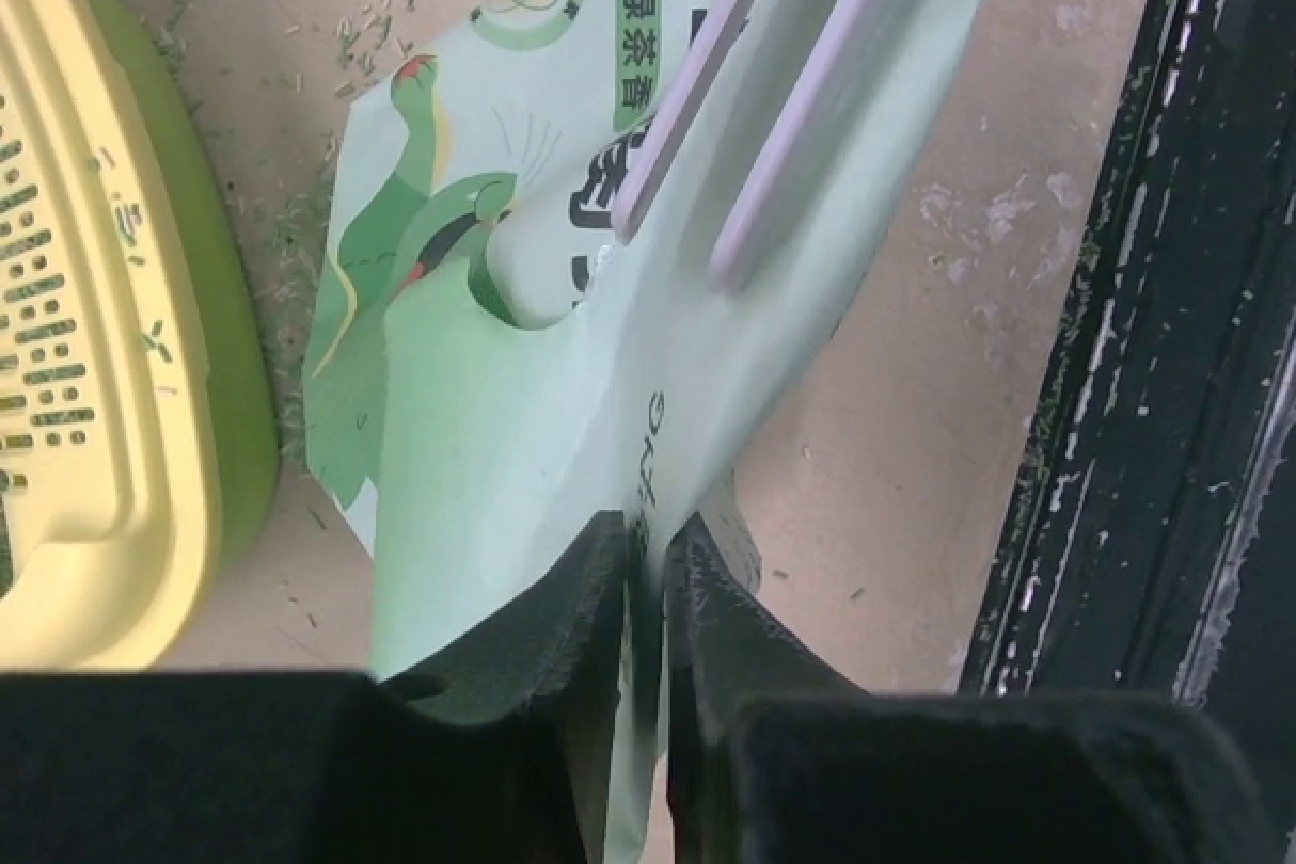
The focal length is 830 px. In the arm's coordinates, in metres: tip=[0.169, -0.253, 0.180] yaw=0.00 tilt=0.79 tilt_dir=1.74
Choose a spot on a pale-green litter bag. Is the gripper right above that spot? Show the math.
Pale-green litter bag: pixel (504, 359)
Spot straight below the gripper: (741, 430)
Offset right in the picture ≈ -0.029 m
Offset up in the picture ≈ 0.029 m
Picture right, in the arm's axes = (cos(yaw), sin(yaw)) = (cos(0.00), sin(0.00)) = (1.000, 0.000)
Picture up, in the arm's axes = (-sin(yaw), cos(yaw)) = (0.000, 1.000)
Move = offset right × picture right + offset up × picture up = -0.029 × (1.000, 0.000) + 0.029 × (0.000, 1.000) = (-0.029, 0.029) m
Goal = tip + move = (0.169, -0.253) + (-0.029, 0.029) = (0.140, -0.224) m
Length of the move = √((-0.029)² + 0.029²) = 0.041 m
Lined up (within 0.02 m)? 0.041 ≥ 0.02, so no
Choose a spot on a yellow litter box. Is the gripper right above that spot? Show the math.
Yellow litter box: pixel (135, 397)
Spot straight below the gripper: (741, 430)
Offset right in the picture ≈ -0.169 m
Offset up in the picture ≈ 0.016 m
Picture right, in the arm's axes = (cos(yaw), sin(yaw)) = (cos(0.00), sin(0.00)) = (1.000, 0.000)
Picture up, in the arm's axes = (-sin(yaw), cos(yaw)) = (0.000, 1.000)
Move = offset right × picture right + offset up × picture up = -0.169 × (1.000, 0.000) + 0.016 × (0.000, 1.000) = (-0.169, 0.016) m
Goal = tip + move = (0.169, -0.253) + (-0.169, 0.016) = (0.000, -0.237) m
Length of the move = √((-0.169)² + 0.016²) = 0.170 m
Lined up (within 0.02 m)? 0.170 ≥ 0.02, so no
